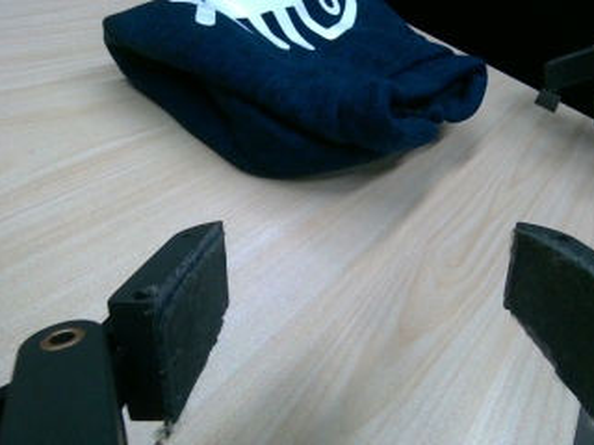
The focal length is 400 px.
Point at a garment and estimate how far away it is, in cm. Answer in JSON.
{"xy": [310, 84], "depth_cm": 19.2}
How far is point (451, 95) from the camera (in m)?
0.263
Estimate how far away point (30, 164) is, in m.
0.171
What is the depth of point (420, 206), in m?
0.221
